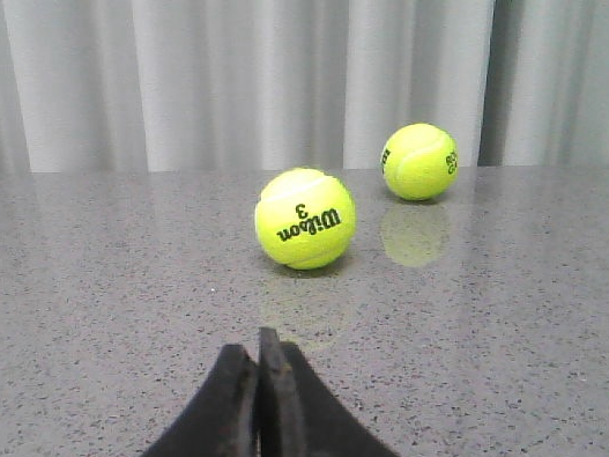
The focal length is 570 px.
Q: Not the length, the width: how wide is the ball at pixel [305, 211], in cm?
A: I'd estimate 6.9 cm.
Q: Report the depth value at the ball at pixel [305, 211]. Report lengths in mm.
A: The camera is 374 mm from the ball at pixel [305, 211].
